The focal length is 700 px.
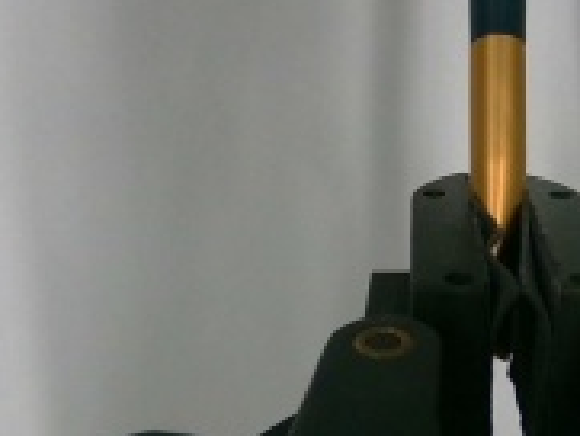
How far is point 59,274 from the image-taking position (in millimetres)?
172

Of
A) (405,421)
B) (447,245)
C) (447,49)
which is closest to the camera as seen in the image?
(405,421)

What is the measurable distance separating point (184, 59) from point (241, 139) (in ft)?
0.070

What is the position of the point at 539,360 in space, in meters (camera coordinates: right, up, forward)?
(0.031, -0.018, 0.081)

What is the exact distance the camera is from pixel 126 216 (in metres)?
0.168

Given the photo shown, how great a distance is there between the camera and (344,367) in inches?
2.86

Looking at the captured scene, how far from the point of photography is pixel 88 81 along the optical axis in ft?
0.551

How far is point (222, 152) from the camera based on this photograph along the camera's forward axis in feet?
0.533

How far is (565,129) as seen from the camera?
14.6cm

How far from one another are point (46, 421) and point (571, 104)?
0.461 feet

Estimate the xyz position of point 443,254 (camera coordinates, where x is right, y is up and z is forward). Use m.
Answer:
(0.020, -0.005, 0.089)

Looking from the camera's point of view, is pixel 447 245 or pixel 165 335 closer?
pixel 447 245

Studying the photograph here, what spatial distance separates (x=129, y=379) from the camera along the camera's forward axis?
0.557 feet

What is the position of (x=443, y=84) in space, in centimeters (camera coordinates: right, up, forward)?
(3.4, 2.9, 15.1)

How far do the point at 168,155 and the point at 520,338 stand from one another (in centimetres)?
10.0

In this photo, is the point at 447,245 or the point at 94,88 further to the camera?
the point at 94,88

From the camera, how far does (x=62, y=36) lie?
16.9 cm

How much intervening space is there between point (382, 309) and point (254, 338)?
0.076m

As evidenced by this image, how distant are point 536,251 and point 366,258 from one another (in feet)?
0.224

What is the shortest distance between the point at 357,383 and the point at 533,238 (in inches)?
1.48

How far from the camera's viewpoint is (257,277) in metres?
0.162

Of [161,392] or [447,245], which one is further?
[161,392]

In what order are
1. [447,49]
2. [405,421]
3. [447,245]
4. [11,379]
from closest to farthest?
1. [405,421]
2. [447,245]
3. [447,49]
4. [11,379]
